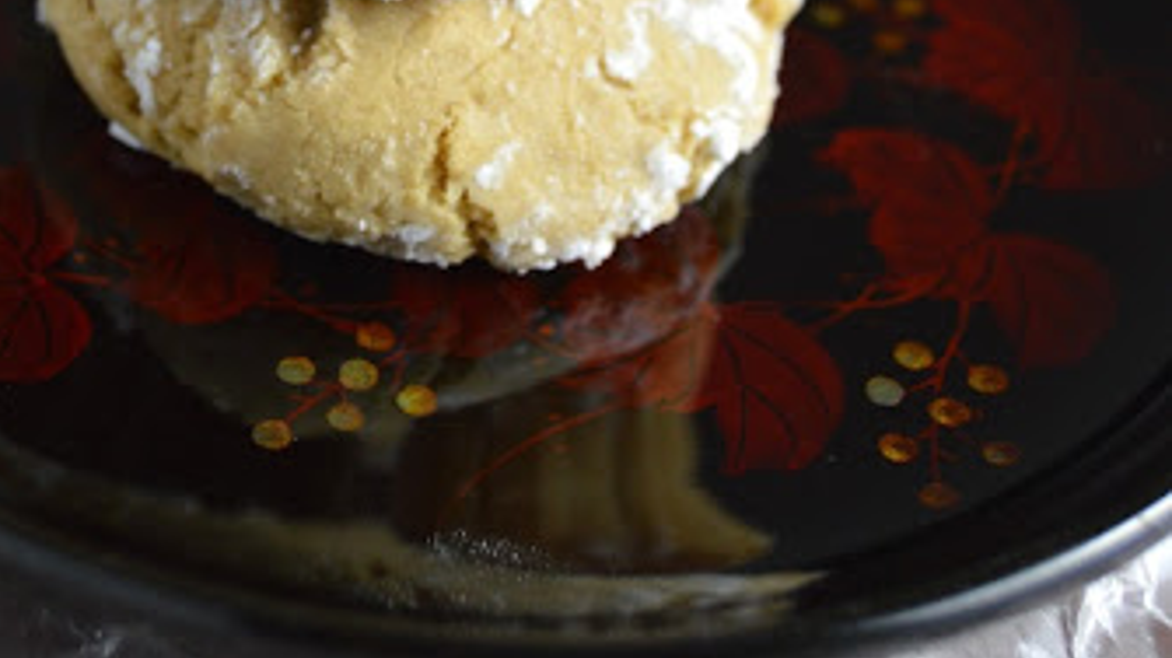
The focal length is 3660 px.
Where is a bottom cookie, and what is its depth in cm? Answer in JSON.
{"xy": [439, 89], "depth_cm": 28.4}
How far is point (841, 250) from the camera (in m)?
0.293
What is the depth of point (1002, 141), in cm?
30.4
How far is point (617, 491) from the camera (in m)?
0.268
